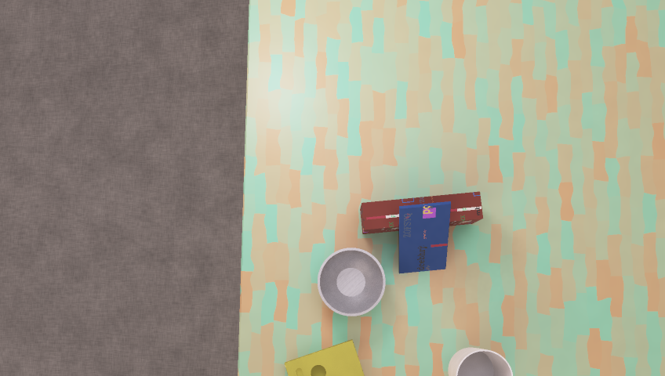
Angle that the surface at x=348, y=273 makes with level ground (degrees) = 0
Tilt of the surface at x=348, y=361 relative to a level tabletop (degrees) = 0
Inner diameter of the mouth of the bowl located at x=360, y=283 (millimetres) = 74
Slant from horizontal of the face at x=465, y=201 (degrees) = 0
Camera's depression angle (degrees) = 82
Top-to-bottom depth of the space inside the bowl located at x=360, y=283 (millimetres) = 36
